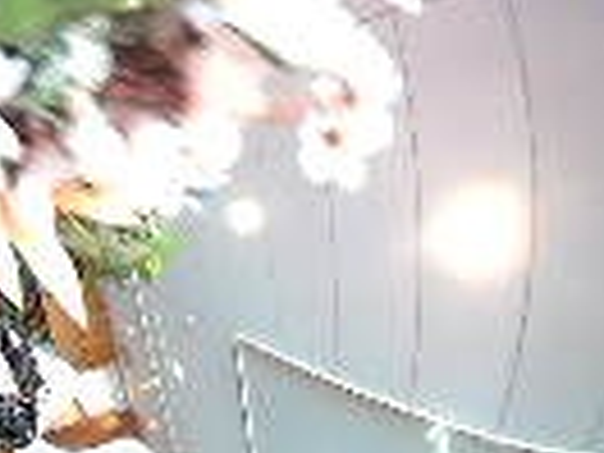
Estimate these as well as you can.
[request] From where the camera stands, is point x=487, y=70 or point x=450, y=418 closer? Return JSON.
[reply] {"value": "point x=487, y=70"}
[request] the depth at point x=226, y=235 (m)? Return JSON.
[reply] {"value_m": 3.11}
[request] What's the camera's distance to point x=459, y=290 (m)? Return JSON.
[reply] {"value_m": 1.84}
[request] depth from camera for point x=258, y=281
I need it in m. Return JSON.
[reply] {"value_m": 2.94}
